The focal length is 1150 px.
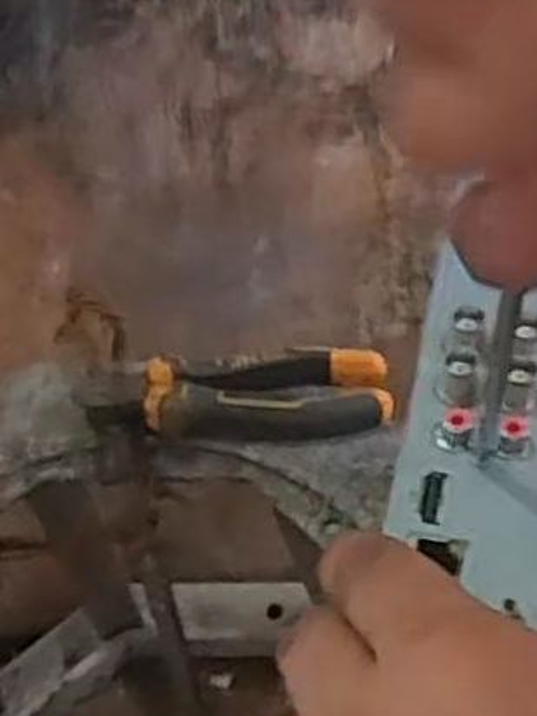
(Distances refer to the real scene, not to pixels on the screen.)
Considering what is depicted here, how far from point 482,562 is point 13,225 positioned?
604mm

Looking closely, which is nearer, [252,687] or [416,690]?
[416,690]

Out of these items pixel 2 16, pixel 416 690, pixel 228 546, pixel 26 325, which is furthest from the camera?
pixel 228 546

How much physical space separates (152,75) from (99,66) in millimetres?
34

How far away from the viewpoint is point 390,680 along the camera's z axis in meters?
0.204

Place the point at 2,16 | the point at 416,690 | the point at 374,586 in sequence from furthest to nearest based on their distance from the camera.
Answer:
the point at 2,16
the point at 374,586
the point at 416,690

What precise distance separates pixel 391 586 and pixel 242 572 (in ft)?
2.344

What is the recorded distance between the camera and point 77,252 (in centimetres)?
82.5

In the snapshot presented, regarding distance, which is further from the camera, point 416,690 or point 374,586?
point 374,586

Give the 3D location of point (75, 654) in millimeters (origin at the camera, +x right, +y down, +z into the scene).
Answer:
(-144, 223, 857)

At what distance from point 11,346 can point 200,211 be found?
172mm

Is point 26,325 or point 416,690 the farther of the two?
point 26,325

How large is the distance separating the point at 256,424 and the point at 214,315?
10.34 inches

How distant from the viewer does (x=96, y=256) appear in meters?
0.807

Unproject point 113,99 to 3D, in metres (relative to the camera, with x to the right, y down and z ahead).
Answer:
(-0.101, -0.168, 0.772)

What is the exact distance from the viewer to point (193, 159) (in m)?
0.791

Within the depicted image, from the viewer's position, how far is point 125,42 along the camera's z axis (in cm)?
75.8

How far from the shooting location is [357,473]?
55.4cm

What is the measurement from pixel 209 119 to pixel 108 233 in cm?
10.5

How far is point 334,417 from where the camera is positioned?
0.564 m

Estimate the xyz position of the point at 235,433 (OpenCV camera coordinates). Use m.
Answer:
(-0.016, 0.038, 0.569)

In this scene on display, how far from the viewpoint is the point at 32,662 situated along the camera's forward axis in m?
0.876

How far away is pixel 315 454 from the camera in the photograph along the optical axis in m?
0.565
